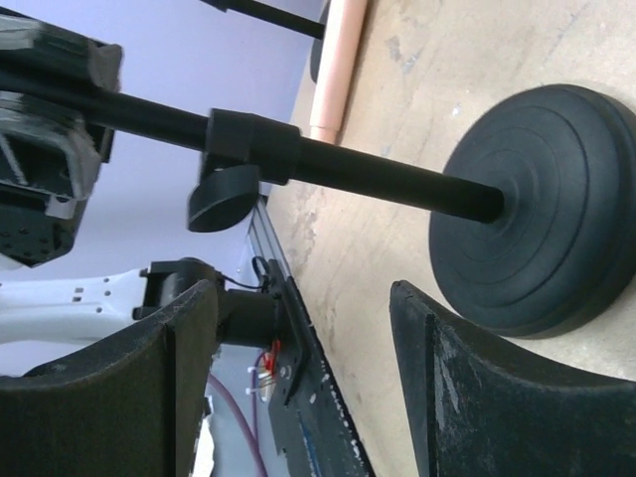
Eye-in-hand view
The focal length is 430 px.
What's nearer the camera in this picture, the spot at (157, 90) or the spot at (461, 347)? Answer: the spot at (461, 347)
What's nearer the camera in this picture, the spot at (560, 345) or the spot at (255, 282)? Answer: the spot at (560, 345)
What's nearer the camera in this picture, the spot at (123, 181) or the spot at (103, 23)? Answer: the spot at (103, 23)
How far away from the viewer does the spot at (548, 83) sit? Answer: 202 mm
